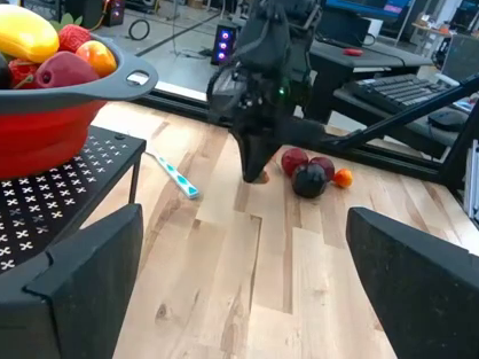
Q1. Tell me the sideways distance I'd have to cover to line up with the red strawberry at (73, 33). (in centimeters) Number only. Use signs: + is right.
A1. -12.0

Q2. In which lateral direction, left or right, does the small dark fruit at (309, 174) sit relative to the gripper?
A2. right

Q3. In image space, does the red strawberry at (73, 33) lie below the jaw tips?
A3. no

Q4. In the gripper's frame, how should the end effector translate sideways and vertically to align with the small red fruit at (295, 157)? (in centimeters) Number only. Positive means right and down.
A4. [10.2, 12.2]

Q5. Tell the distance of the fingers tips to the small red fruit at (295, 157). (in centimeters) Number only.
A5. 41.8

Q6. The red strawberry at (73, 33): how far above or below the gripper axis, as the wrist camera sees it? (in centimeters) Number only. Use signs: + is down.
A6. -4.6

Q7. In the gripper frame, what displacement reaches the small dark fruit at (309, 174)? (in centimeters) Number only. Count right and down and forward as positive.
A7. [11.2, 12.9, 34.1]

